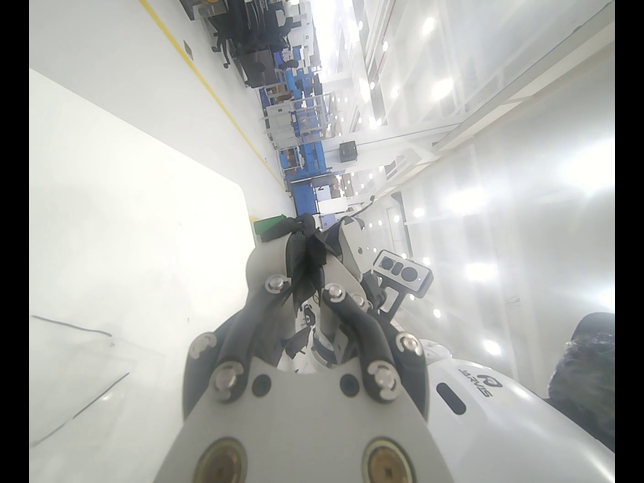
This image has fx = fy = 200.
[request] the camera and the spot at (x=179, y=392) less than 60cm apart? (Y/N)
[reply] Y
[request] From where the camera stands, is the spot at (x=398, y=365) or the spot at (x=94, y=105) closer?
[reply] spot at (x=398, y=365)
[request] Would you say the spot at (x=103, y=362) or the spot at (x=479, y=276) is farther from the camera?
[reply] spot at (x=479, y=276)
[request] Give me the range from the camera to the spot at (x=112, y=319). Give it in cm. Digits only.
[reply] 28.2
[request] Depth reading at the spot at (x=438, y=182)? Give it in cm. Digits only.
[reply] 524.9
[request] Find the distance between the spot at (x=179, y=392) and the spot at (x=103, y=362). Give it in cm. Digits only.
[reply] 15.9
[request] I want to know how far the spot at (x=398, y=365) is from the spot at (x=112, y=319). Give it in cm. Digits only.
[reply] 37.5
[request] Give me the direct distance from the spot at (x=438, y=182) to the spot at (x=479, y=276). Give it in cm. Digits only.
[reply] 242.5
